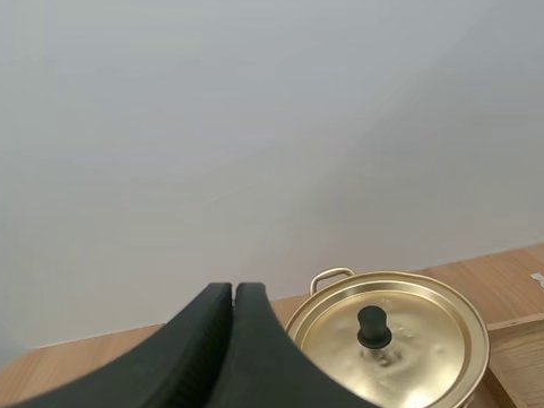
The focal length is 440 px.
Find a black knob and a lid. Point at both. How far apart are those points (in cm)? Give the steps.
Black knob: pixel (373, 335), depth ≈ 34.4 cm
Lid: pixel (396, 337), depth ≈ 35.7 cm
Offset in the image plane ≈ 2.2 cm
Depth offset = 35.7 − 34.4 = 1.3 cm
Straight-line distance = √(offset in the image plane² + depth offset²) = √(2.2² + 1.3²) = 2.6 cm
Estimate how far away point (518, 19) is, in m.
0.464
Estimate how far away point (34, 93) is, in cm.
44.7
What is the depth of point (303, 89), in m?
0.471
